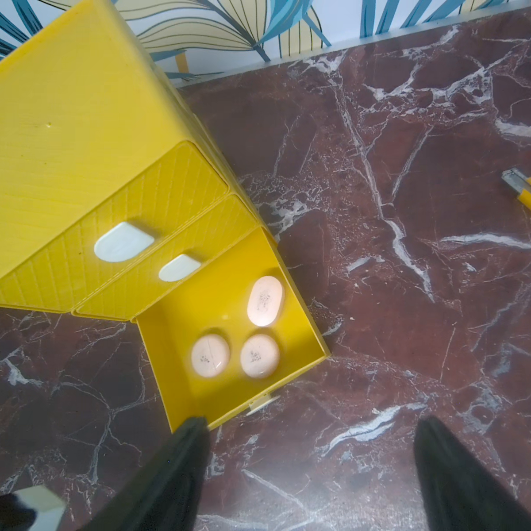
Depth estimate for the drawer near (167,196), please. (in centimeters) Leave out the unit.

23.9

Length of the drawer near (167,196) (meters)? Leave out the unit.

0.184

